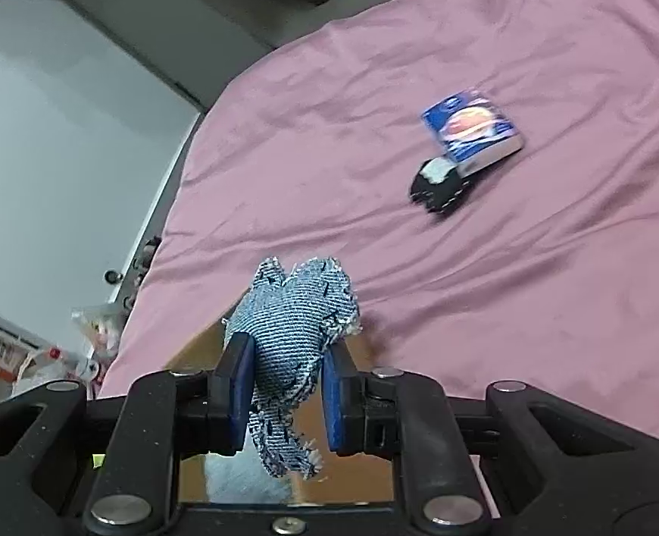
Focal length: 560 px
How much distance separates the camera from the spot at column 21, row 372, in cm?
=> 145.0 cm.
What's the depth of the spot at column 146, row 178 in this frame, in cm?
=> 164.6 cm.
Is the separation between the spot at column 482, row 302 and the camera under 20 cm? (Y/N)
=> N.
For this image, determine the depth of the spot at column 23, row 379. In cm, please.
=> 145.0 cm.
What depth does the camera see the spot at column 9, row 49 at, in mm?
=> 1310 mm.
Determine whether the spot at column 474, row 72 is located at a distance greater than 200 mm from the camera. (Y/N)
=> Y.
